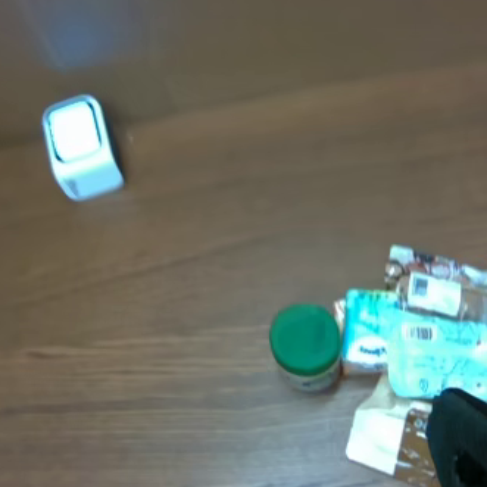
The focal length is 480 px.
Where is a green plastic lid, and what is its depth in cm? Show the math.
Position in the image: (303, 331)
Edges: (269, 340), (339, 340)
Size in pixels = 339 - 269 = 70 px
Physical size: about 6.3 cm
Depth = focal length * physical size / size in pixels = 480 * 6.3 / 70 = 43.2 cm
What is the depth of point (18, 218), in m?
0.737
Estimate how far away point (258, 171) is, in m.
0.666
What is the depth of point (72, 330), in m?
0.610
